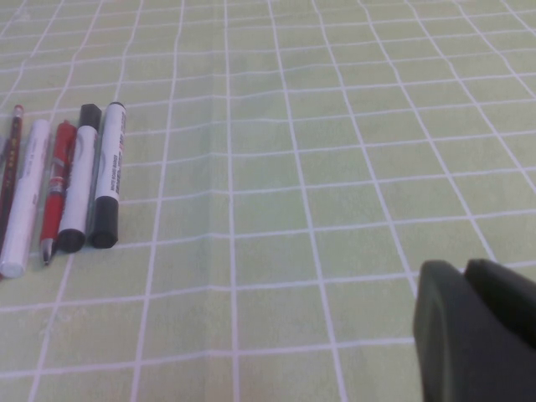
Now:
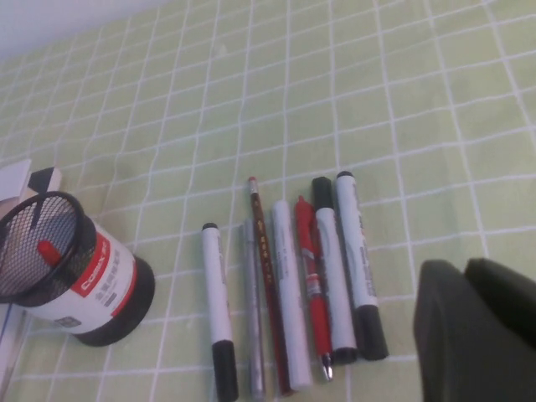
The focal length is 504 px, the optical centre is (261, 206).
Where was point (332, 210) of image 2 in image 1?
[95, 130]
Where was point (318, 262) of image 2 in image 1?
[67, 169]
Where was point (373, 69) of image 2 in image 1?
[167, 44]
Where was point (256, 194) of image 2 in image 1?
[19, 118]
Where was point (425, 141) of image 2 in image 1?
[199, 93]
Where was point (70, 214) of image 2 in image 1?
out of view
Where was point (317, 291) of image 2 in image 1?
[58, 189]
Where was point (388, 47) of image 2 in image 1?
[184, 32]
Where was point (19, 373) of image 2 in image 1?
out of view
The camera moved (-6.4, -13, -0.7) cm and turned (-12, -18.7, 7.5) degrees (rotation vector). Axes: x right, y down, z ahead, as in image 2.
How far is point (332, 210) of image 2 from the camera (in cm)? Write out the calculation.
Same point in image 1: (95, 130)
Lens distortion: small
With the camera's turn undone = (95, 130) rotated by (12, 18.7, -7.5) degrees = (246, 36)
Parallax in y = 36 - 210 = -174 px
Pixels from centre = 36 - 206 = -170 px
Depth = (focal length * move down - pixels from centre * move ahead) / parallax = (504 * (-13) - (-170) * (-0.7)) / (-174) = (-6552 - 119) / (-174) = -6671 / (-174) = 38.3 cm
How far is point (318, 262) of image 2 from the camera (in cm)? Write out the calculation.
Same point in image 1: (67, 169)
Lens distortion: small
With the camera's turn undone = (67, 169) rotated by (12, 18.7, -7.5) degrees = (227, 80)
Parallax in y = 80 - 262 = -182 px
Pixels from centre = 80 - 206 = -126 px
Depth = (focal length * move down - pixels from centre * move ahead) / parallax = (504 * (-13) - (-126) * (-0.7)) / (-182) = (-6552 - 88.2) / (-182) = -6640.2 / (-182) = 36.5 cm
